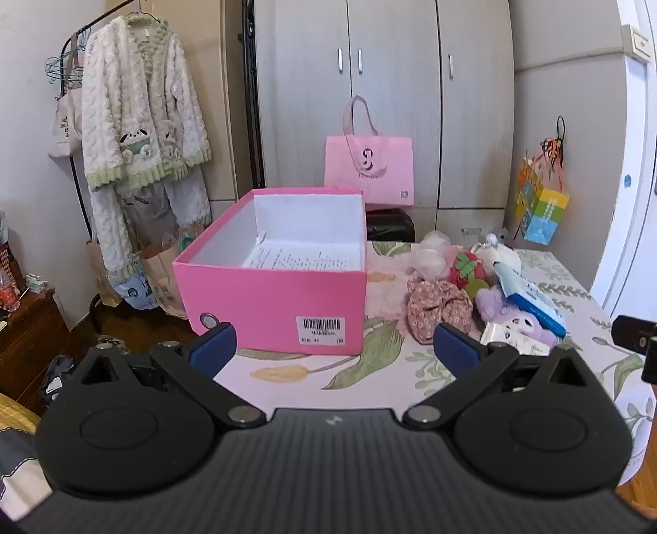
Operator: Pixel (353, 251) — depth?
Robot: 540 millimetres.
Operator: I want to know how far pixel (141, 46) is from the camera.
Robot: 731 millimetres.
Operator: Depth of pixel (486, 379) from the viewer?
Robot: 71 millimetres.
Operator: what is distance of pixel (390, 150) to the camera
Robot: 1033 millimetres.
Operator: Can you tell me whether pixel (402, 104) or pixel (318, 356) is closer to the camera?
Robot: Pixel (318, 356).
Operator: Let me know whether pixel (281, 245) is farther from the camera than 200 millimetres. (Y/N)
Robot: Y.
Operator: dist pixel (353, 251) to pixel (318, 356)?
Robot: 250 millimetres.
